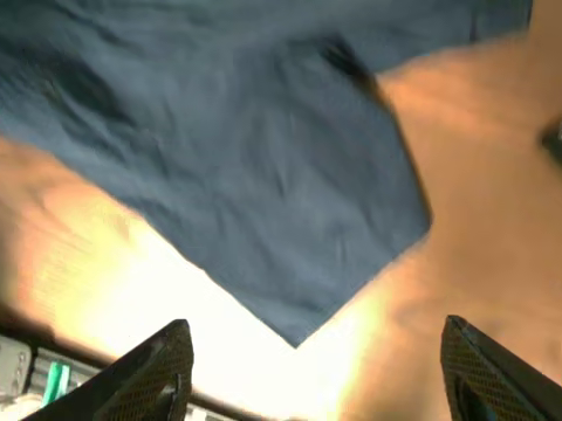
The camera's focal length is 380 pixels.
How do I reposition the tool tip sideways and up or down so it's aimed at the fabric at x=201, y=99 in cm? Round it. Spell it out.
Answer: Left by thirteen centimetres, up by one centimetre
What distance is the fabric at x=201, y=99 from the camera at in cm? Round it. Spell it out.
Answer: Forty-two centimetres
